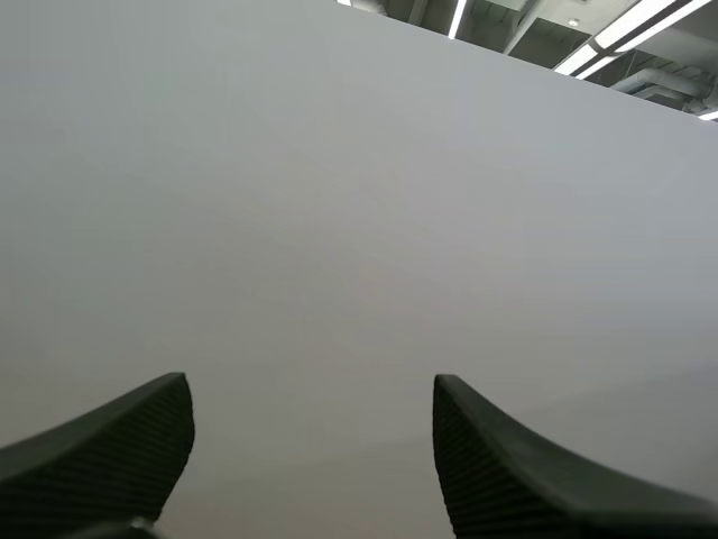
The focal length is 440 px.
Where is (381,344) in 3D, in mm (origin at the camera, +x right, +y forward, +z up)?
(23, 488, -79)

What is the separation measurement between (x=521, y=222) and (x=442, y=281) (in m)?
0.102

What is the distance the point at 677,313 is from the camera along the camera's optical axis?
0.453 metres

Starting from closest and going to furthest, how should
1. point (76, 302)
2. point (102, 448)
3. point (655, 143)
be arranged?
point (102, 448), point (655, 143), point (76, 302)

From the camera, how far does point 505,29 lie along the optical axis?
3126 millimetres

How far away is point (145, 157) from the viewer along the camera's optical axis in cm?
47.9

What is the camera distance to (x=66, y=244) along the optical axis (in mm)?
506

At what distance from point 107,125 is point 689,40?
338.6 cm

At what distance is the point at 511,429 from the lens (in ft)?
0.276

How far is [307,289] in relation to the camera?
0.486 meters

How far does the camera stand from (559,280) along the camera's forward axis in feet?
1.505

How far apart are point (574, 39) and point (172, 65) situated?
3393mm

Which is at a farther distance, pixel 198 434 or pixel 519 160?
pixel 198 434

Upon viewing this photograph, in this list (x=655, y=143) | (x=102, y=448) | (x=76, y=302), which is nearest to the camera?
(x=102, y=448)

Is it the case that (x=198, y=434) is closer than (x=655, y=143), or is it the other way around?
(x=655, y=143)

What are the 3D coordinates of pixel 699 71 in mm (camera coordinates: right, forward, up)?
(2334, 2981, 1402)

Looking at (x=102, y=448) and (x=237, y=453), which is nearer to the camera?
(x=102, y=448)

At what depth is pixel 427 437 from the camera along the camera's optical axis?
0.501m

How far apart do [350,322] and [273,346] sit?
95 mm

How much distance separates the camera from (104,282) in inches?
20.05

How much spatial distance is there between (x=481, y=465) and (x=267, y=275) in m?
0.427

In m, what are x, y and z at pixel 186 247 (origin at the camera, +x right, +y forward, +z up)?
(-0.198, 0.491, 0.030)

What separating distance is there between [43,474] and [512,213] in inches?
17.61
